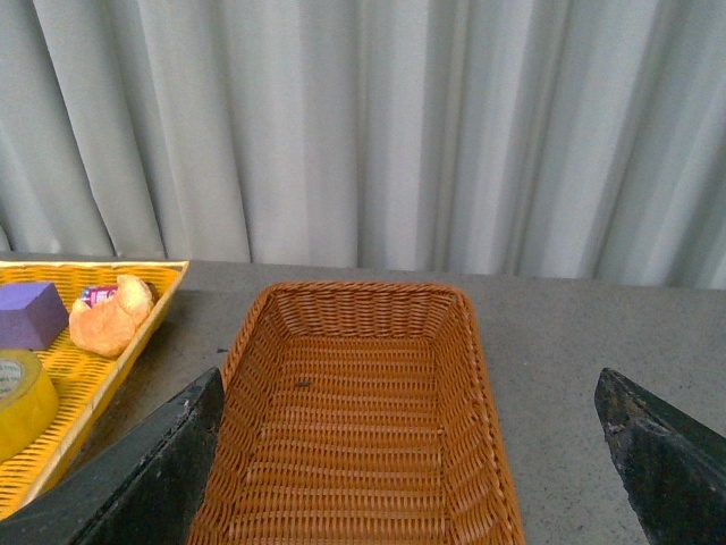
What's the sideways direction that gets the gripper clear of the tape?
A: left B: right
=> B: right
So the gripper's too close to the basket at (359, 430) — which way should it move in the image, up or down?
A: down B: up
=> B: up
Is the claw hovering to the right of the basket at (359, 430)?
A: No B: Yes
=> B: Yes
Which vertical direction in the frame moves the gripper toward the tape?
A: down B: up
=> A: down
